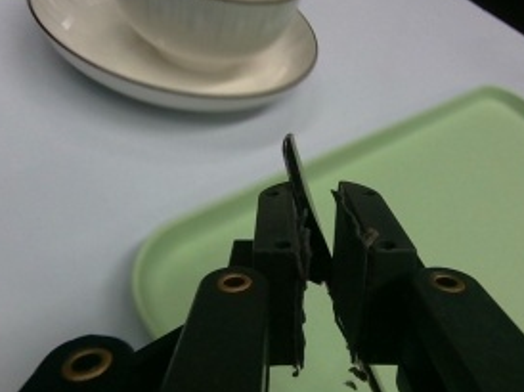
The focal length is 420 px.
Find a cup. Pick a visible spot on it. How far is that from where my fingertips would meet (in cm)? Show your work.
Where the fingertips would meet: at (315, 228), depth ≈ 11.2 cm
Cup: at (205, 8), depth ≈ 20.7 cm
Forward = object depth - fingertip depth = 20.7 - 11.2 = 9.5 cm
Right of the fingertips ≈ -4.6 cm
Down from the fingertips ≈ -10.5 cm
Total distance = sqrt(forward^2 + right^2 + down^2) = sqrt(9.5^2 + (-4.6)^2 + (-10.5)^2) = 14.9 cm
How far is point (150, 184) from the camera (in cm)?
20.9
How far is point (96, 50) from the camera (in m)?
0.25
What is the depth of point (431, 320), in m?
0.06
